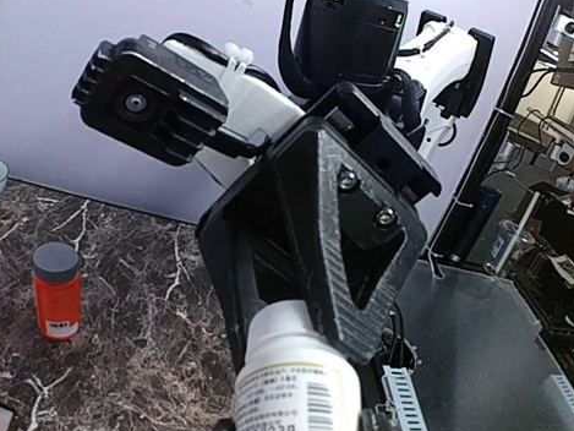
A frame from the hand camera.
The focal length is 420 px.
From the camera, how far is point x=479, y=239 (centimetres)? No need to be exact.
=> 89 centimetres.
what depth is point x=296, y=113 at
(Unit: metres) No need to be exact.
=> 0.18 metres.
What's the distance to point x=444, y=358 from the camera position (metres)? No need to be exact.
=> 0.61 metres.
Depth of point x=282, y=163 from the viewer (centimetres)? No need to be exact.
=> 15 centimetres.
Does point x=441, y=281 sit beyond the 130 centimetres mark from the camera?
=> No.
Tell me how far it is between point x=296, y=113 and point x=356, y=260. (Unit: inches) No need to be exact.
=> 3 inches.
